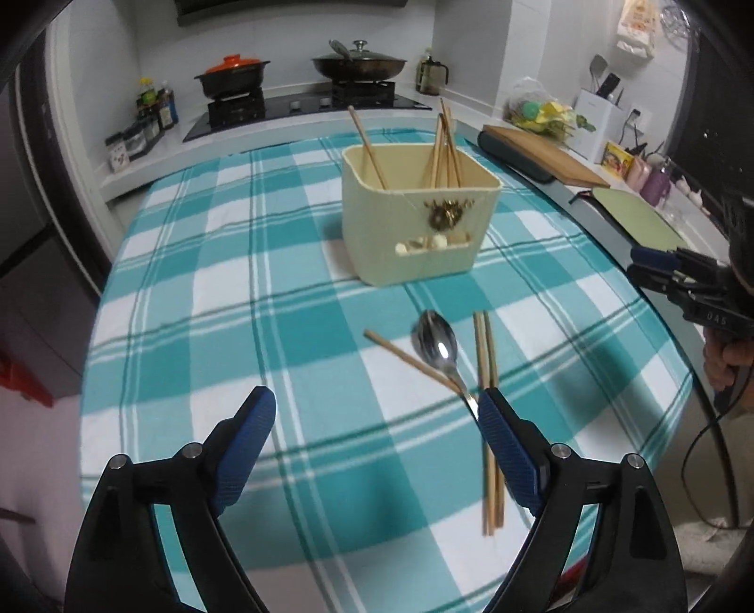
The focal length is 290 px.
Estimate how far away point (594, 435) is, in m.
0.223
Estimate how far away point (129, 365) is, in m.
0.242
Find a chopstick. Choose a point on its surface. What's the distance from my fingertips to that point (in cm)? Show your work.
Where the fingertips would meet: at (373, 387), depth ≈ 13.1 cm
Chopstick: at (370, 335), depth ≈ 28.9 cm
Ahead = object depth − fingertip depth = 28.9 − 13.1 = 15.8 cm
Right of the fingertips ≈ -0.4 cm
Down from the fingertips ≈ -1.2 cm
Distance = √(ahead² + right² + down²) = √(15.8² + (-0.4)² + (-1.2)²) = 15.9 cm
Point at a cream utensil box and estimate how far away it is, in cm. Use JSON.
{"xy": [409, 230], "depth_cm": 27.8}
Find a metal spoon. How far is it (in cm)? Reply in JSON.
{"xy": [436, 337], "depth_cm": 27.1}
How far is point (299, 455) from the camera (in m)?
0.214
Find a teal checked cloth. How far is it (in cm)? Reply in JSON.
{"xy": [234, 288], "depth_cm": 32.1}
